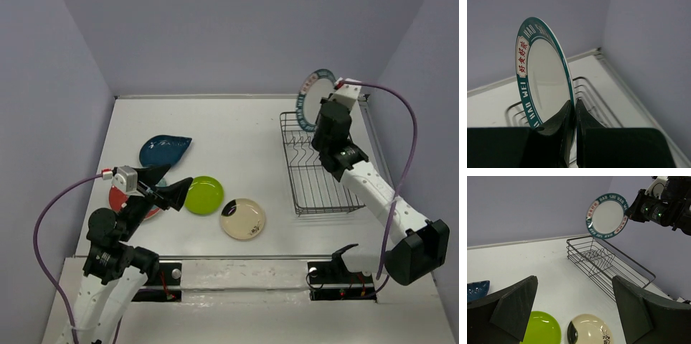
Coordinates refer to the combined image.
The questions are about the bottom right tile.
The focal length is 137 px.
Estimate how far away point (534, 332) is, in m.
0.396
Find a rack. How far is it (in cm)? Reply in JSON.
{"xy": [607, 263], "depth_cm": 82.0}
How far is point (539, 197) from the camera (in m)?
0.682
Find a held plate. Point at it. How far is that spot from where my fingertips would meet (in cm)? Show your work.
Where the fingertips would meet: pixel (574, 276), depth ≈ 14.9 cm
Held plate: pixel (606, 214), depth ≈ 59.7 cm
Ahead = object depth − fingertip depth = 59.7 − 14.9 = 44.8 cm
Right of the fingertips ≈ 12.1 cm
Down from the fingertips ≈ -22.3 cm
Total distance = √(ahead² + right² + down²) = √(44.8² + 12.1² + (-22.3)²) = 51.5 cm
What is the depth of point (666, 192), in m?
0.351
